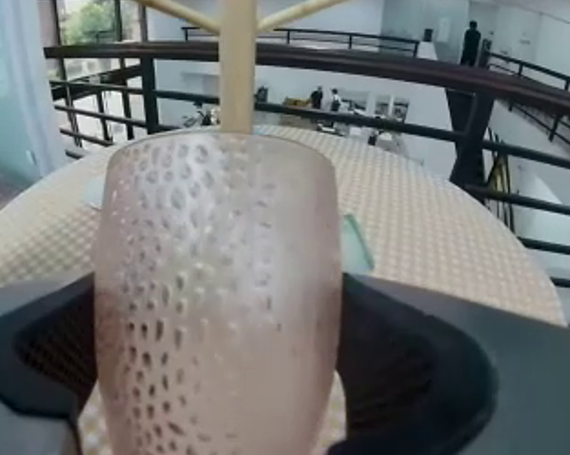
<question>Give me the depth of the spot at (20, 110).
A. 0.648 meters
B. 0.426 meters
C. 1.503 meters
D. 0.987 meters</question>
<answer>D</answer>
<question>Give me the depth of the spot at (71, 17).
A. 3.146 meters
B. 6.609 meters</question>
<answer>A</answer>
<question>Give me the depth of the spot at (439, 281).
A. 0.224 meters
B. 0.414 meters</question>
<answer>B</answer>
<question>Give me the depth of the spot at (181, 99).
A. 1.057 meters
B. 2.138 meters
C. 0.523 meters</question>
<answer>A</answer>
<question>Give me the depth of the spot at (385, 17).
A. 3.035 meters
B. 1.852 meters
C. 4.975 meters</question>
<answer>C</answer>
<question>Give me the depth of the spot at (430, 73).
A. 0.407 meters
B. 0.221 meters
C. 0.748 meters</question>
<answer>C</answer>
